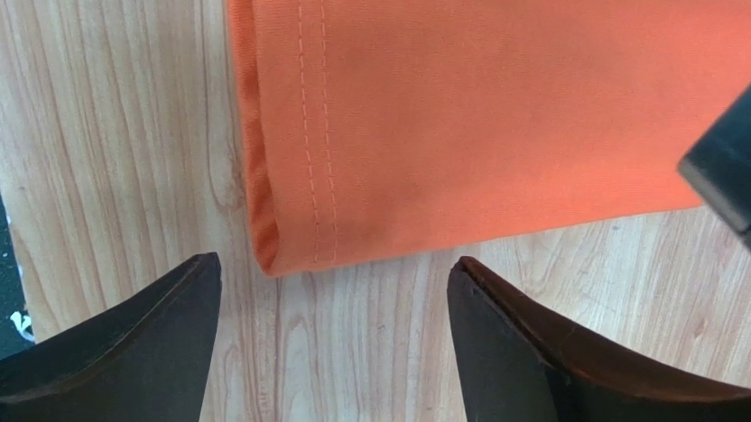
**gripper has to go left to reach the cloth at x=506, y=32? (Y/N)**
N.

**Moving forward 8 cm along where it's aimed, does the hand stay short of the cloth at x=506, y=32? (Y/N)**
N.

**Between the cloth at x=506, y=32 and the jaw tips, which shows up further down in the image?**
The jaw tips.

